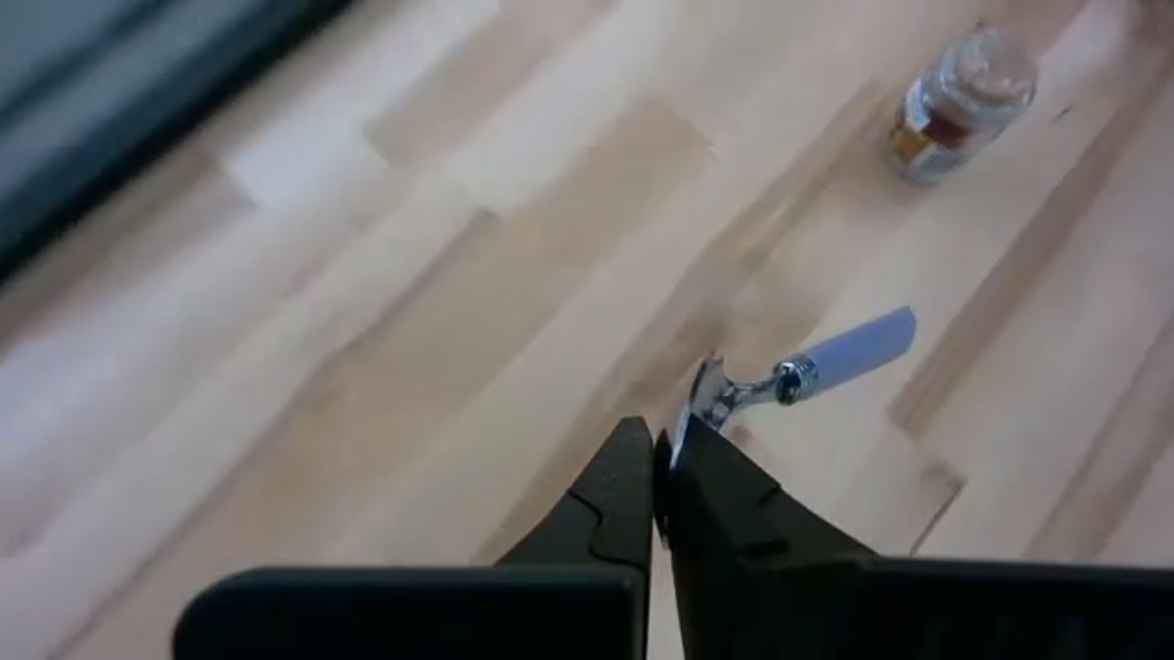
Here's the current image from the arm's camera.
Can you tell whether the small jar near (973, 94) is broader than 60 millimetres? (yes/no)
No.

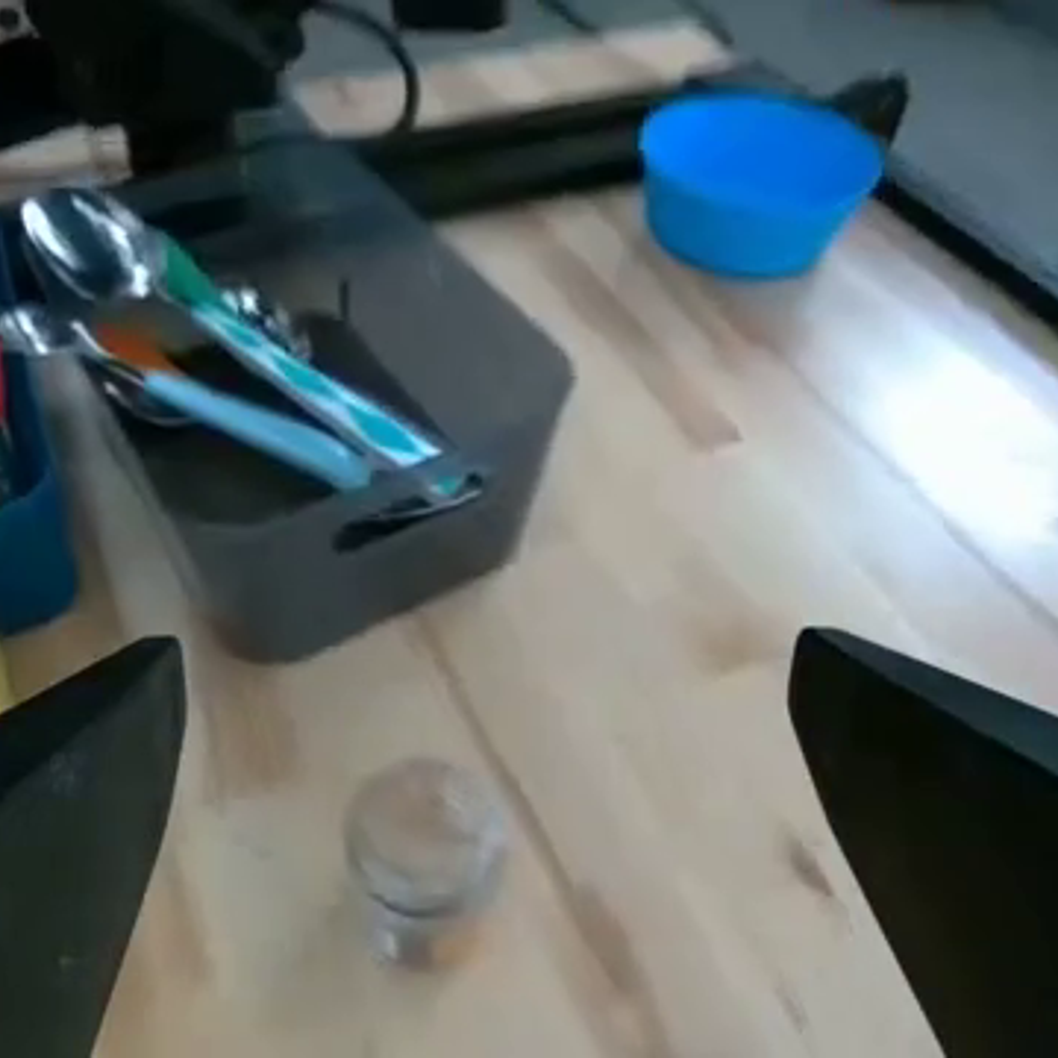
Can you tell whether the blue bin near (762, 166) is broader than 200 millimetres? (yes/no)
No.

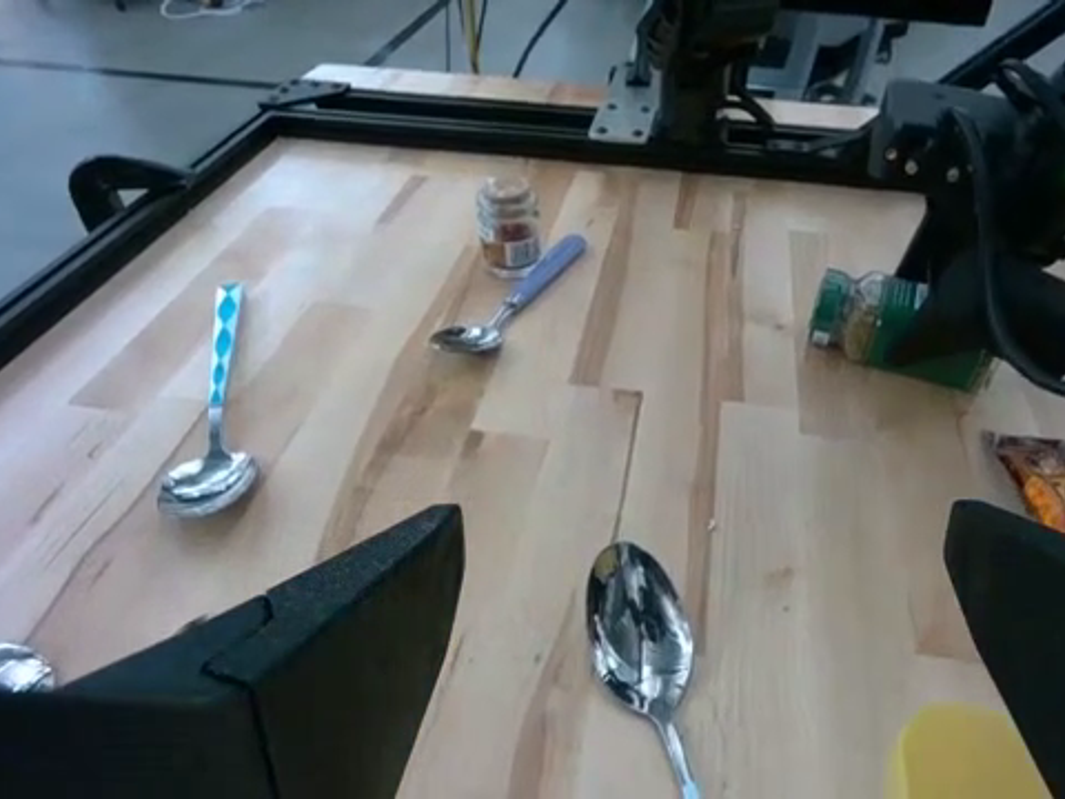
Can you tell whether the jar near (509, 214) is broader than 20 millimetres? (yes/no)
Yes.

